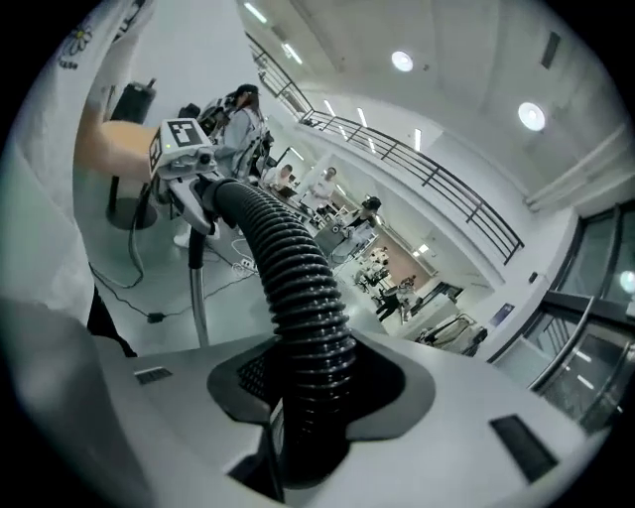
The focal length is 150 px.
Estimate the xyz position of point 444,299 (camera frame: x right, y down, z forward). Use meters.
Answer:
(2.951, 1.016, 2.931)

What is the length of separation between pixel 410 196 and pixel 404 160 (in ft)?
3.568

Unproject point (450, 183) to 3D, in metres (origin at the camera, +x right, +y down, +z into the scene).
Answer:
(2.910, -1.660, 2.556)

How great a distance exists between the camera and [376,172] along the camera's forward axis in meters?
3.203

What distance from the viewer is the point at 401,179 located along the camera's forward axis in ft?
9.392

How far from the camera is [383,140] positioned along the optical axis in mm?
3360

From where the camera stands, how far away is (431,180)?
9.105 feet

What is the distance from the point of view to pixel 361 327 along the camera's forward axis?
7.802 ft

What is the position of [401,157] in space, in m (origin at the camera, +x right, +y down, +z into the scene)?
(1.970, -2.460, 3.058)

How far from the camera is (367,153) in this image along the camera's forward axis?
3.232 metres

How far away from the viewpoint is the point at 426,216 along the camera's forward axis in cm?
268.4

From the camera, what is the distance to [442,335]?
1.989m

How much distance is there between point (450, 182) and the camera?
8.395ft

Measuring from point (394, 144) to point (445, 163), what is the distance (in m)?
1.380
